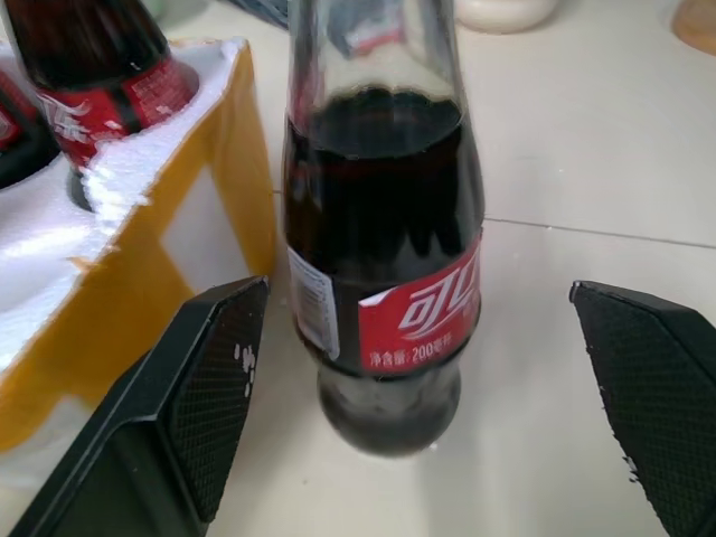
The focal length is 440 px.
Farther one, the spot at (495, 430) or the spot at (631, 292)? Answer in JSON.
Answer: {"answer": "spot at (495, 430)"}
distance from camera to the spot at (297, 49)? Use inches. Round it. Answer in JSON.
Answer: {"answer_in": 4}
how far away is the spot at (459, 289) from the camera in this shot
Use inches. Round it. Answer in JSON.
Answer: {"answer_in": 4}
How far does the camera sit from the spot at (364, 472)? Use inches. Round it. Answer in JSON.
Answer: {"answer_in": 7}
